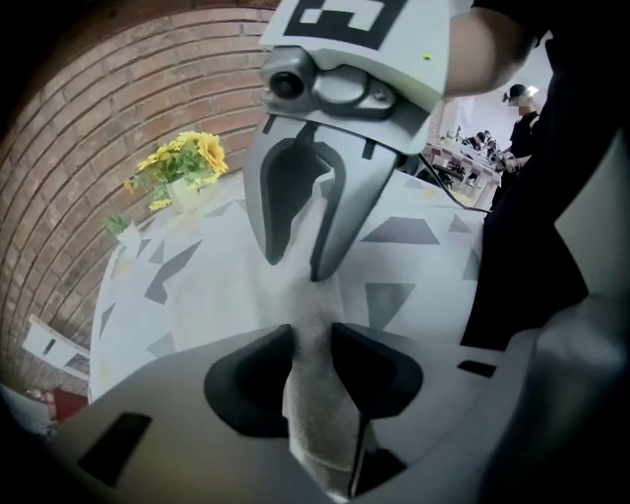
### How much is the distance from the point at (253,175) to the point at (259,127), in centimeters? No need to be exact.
around 4 centimeters

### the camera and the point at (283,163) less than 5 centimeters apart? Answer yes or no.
no

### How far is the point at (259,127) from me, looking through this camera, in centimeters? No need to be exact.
around 8 centimeters

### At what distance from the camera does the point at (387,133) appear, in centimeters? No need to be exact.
around 6 centimeters

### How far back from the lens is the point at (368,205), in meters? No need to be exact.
around 0.08 meters

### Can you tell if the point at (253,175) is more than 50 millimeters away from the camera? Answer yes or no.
yes

